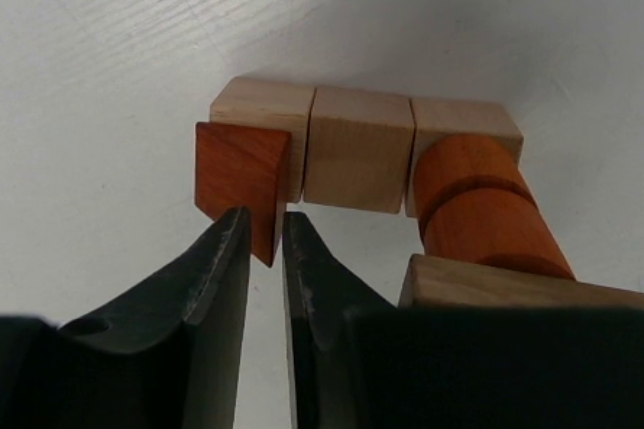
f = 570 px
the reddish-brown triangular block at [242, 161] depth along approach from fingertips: 1.4 centimeters
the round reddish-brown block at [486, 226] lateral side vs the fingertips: right
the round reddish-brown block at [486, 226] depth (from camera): 11.6 centimeters
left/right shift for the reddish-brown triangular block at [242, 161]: left 0.6 centimeters
